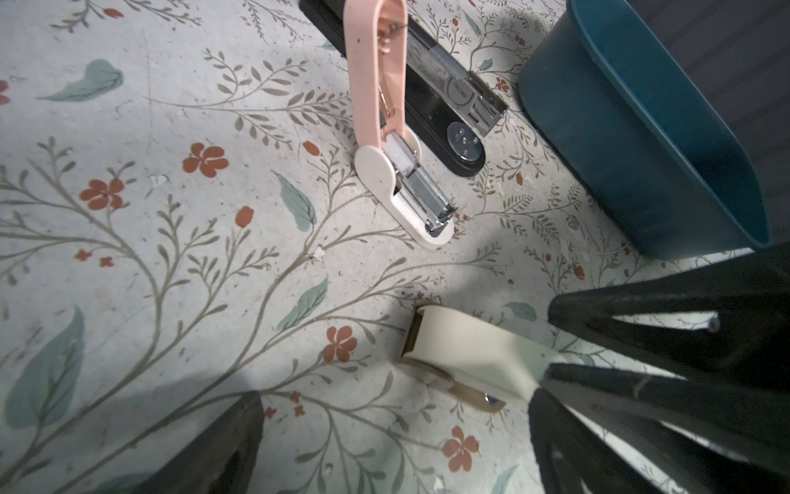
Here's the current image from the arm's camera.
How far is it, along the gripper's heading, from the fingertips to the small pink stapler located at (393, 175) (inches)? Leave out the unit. 3.0
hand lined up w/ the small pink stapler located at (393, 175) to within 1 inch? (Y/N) N
